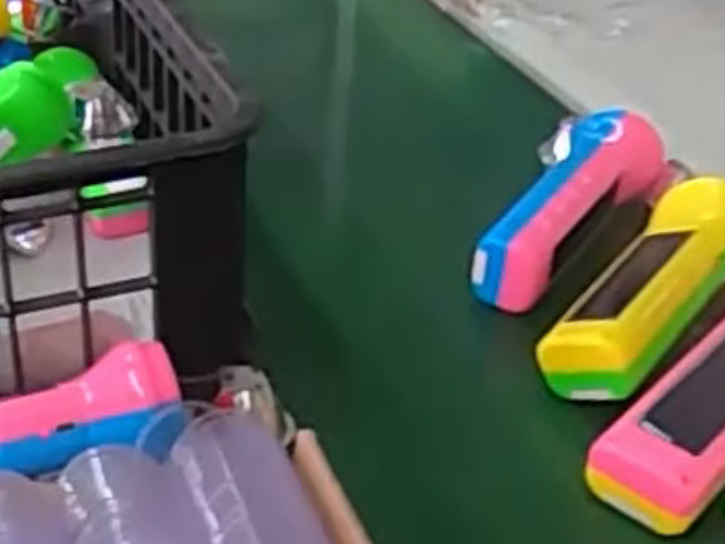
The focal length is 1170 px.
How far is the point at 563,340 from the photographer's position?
56.6cm

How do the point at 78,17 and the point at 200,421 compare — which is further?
the point at 78,17

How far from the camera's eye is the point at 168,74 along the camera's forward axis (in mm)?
584

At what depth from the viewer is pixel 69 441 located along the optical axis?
463 millimetres

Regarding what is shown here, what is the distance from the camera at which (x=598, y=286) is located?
0.62 metres

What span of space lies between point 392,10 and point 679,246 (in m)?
0.49

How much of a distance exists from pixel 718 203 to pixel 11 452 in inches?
14.88

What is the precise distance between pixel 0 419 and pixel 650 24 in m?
0.66

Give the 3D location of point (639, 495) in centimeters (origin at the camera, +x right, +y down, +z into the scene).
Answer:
(10.6, 8.8, 51.5)

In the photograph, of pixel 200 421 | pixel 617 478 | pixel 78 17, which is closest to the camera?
pixel 200 421

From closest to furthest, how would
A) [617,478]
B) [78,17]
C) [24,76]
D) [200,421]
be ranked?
[200,421] < [617,478] < [24,76] < [78,17]

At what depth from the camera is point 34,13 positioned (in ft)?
2.32

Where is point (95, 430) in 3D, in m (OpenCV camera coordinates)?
(-0.107, 0.064, 0.467)

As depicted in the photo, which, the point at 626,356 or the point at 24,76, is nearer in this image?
the point at 626,356

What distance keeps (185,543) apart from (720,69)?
23.06 inches

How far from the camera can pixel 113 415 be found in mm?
469

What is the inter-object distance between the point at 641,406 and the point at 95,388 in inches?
9.03

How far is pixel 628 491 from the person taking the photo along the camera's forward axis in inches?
20.37

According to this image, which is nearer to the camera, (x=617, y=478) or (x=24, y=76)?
(x=617, y=478)

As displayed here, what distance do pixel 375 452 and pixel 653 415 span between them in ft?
0.98

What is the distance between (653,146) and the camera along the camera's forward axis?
69.5 cm

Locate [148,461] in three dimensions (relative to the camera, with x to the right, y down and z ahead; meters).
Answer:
(-0.081, 0.072, 0.446)

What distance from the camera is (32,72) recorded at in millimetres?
620
